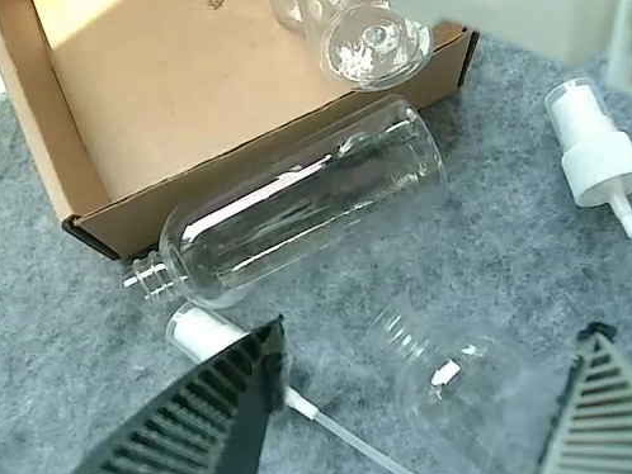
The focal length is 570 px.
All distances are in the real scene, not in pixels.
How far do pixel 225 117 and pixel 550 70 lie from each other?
0.417 feet

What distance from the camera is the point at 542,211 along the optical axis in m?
0.207

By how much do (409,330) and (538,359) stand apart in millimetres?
43

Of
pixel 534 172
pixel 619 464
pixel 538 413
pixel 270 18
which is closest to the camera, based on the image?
pixel 619 464

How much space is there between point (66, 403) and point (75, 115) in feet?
0.385

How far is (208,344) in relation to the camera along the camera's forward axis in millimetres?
191

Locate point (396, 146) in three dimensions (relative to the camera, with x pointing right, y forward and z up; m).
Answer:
(0.026, 0.187, 0.029)

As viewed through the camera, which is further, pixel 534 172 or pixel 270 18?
pixel 270 18

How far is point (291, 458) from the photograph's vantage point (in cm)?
18.9

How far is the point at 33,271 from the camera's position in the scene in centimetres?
22.2

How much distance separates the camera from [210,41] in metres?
0.245

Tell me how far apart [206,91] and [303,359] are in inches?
4.61

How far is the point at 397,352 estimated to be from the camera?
0.196 metres

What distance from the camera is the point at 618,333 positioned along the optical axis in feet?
0.626

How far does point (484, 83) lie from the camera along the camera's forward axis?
0.739 feet

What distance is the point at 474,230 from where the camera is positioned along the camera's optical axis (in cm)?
20.7

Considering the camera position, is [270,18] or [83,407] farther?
[270,18]

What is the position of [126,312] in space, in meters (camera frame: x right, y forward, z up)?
(-0.071, 0.212, -0.028)

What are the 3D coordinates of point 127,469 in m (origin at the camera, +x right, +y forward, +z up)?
(-0.029, 0.086, -0.036)

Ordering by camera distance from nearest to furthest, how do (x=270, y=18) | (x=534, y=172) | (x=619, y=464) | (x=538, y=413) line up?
(x=619, y=464), (x=538, y=413), (x=534, y=172), (x=270, y=18)

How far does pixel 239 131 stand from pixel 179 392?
0.143 m

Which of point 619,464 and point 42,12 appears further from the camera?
point 42,12

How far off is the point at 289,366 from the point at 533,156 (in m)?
0.117
